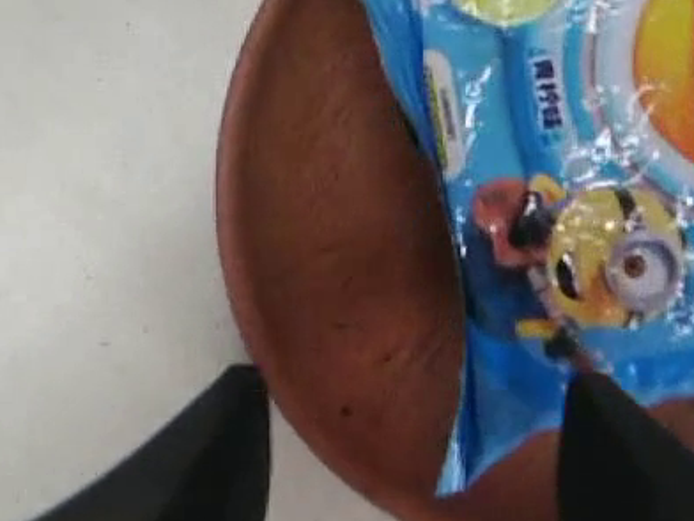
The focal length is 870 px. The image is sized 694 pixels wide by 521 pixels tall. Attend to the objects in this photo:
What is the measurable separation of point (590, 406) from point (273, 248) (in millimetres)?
83

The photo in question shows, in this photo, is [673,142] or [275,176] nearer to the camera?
[673,142]

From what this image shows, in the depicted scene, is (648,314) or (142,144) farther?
(142,144)

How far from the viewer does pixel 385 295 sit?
18.6 centimetres

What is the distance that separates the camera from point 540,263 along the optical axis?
140 millimetres

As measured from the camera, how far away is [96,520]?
0.082 meters

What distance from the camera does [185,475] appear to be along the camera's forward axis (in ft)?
0.297

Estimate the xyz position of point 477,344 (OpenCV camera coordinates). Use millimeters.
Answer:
(22, 14, 145)

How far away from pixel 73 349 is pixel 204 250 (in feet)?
0.108

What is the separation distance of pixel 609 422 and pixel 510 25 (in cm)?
7.0

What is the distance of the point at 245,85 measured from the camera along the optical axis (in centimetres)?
16.2

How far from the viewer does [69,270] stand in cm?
18.4

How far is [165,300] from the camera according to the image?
187mm

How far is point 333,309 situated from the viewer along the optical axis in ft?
0.596

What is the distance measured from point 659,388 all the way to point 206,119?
105mm

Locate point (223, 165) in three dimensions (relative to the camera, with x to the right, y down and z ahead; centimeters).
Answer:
(-2.3, -1.8, 16.3)

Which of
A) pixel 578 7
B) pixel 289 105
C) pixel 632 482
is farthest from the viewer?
pixel 289 105

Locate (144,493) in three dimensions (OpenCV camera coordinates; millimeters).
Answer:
(-19, 22, 87)

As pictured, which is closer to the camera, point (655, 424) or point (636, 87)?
point (655, 424)

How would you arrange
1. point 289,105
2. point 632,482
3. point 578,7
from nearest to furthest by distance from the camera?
point 632,482 < point 578,7 < point 289,105

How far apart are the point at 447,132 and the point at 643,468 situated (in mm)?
69

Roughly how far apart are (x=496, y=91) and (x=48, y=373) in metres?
0.108

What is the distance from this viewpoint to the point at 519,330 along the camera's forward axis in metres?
0.142
